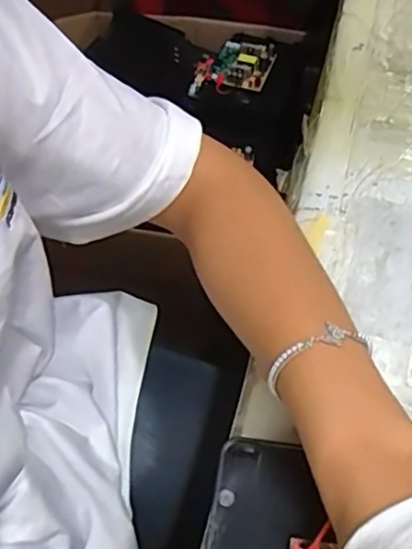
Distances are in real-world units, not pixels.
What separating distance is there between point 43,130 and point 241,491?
21.3 centimetres

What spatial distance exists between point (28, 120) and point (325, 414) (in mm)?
203

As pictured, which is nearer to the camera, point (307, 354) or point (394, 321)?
point (307, 354)

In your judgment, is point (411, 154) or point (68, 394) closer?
point (411, 154)

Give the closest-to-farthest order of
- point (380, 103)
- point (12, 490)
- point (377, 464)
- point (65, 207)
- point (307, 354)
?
point (377, 464) → point (307, 354) → point (65, 207) → point (12, 490) → point (380, 103)

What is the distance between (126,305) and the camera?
57.6cm

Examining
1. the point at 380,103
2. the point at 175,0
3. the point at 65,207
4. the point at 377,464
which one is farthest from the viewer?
the point at 175,0

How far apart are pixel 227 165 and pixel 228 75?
0.62m

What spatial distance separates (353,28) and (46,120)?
1.007 feet

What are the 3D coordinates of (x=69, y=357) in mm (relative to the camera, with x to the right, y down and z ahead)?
(-110, 66, 525)

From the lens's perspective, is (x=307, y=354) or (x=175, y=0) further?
(x=175, y=0)

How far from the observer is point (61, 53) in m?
0.32

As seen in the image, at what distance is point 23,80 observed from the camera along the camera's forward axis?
12.08 inches

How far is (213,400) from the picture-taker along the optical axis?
0.60 meters

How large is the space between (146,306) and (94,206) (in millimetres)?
236

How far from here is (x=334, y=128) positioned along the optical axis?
45.6cm

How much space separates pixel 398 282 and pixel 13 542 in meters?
0.29

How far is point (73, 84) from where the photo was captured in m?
0.32

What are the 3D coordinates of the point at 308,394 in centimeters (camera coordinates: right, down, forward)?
(4.8, 5.5, 29.4)

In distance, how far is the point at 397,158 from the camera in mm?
435

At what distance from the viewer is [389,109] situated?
1.500 feet

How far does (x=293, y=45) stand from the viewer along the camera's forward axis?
1001 mm

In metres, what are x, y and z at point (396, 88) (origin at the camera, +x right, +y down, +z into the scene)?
(0.151, -0.147, 0.470)
